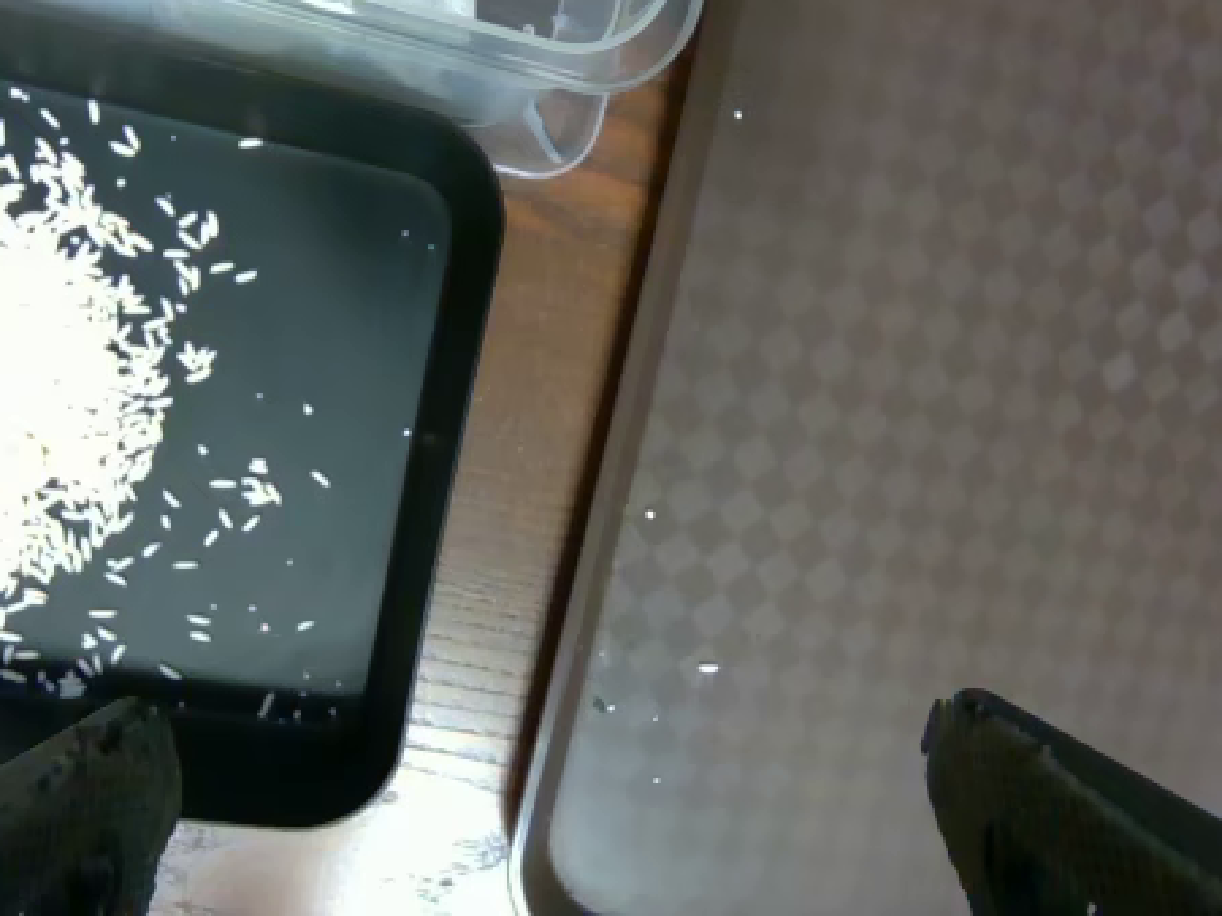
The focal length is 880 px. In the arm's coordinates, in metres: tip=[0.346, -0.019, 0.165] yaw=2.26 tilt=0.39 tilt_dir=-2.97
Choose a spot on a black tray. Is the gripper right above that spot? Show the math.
Black tray: at (361, 207)
Spot straight below the gripper: (429, 478)
Gap right in the picture ≈ -0.019 m
Gap up in the picture ≈ 0.078 m
Picture right, in the arm's axes = (cos(yaw), sin(yaw)) = (cos(2.26), sin(2.26)) = (-0.636, 0.772)
Picture up, in the arm's axes = (-sin(yaw), cos(yaw)) = (-0.772, -0.636)
Move = gap right × picture right + gap up × picture up = -0.019 × (-0.636, 0.772) + 0.078 × (-0.772, -0.636) = (-0.048, -0.064) m
New position = tip + move = (0.346, -0.019) + (-0.048, -0.064) = (0.298, -0.083) m
Length of the move = √((-0.048)² + (-0.064)²) = 0.080 m
Lined up (within 0.02 m)? 0.080 ≥ 0.02, so no
